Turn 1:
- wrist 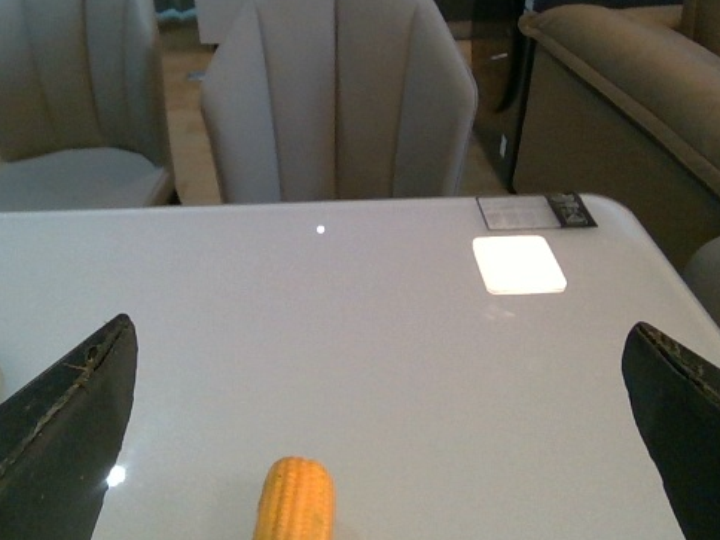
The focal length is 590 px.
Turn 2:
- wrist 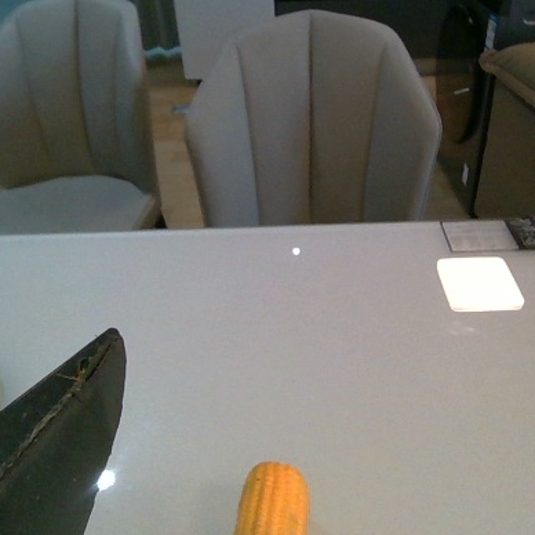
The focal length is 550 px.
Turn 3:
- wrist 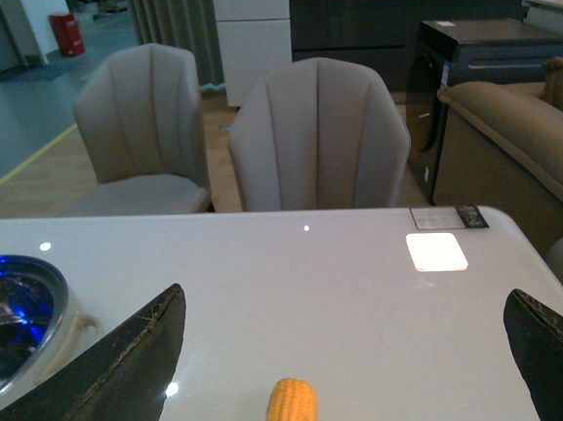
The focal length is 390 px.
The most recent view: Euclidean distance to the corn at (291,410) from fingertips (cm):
31.5
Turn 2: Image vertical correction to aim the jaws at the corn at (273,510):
down
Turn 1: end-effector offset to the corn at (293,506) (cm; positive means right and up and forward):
[-3.1, -27.5, +14.9]
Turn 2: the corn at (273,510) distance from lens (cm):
36.5
